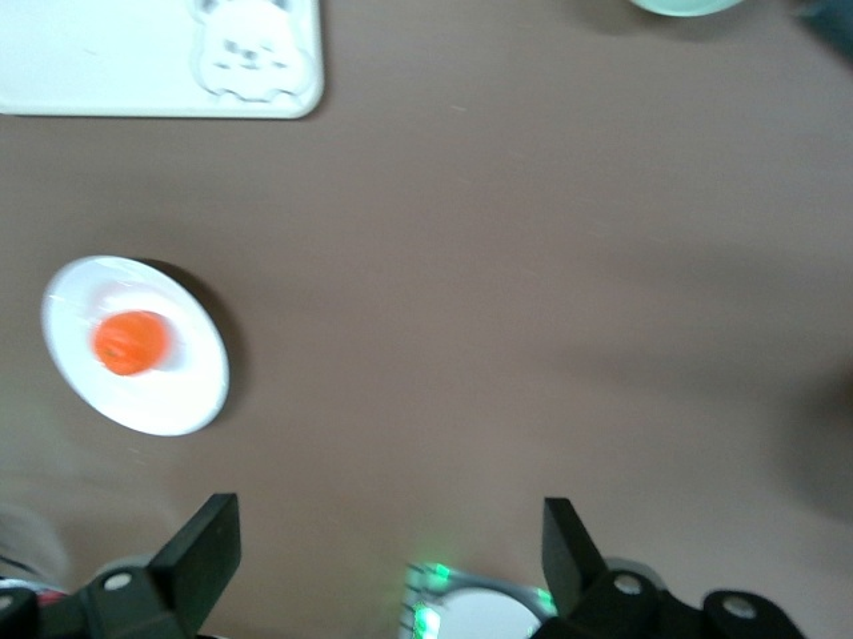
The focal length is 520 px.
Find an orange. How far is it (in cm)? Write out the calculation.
Pixel: (128, 341)
Opposite edges: (120, 313), (144, 372)
Size in the image = √((144 - 120)² + (372 - 313)²) = 64 px
True size ≈ 7.0 cm
Depth = focal length × true size / size in the image = 520 × 7.0 / 64 = 56.9 cm
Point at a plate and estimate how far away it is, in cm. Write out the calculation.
Pixel: (180, 401)
Opposite edges: (60, 271), (211, 421)
Size in the image = √((211 - 60)² + (421 - 271)²) = 213 px
True size ≈ 23.3 cm
Depth = focal length × true size / size in the image = 520 × 23.3 / 213 = 56.9 cm
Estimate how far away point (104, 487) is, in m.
0.74
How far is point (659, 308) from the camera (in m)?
0.49
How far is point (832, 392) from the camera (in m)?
0.49
